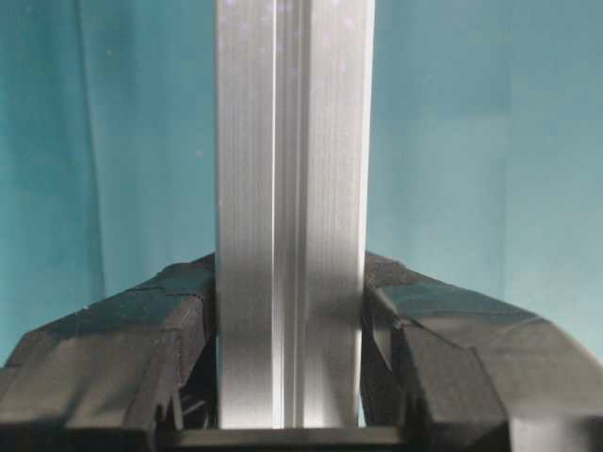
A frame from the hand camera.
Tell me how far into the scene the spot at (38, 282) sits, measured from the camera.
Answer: 50.5 cm.
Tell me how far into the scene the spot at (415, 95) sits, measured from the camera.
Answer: 48.1 cm.
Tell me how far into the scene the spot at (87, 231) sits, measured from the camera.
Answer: 50.0 cm.
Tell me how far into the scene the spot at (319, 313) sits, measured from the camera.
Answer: 11.9 cm.
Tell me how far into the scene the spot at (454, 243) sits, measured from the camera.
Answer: 50.2 cm.
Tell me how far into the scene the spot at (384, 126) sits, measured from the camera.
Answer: 48.7 cm.
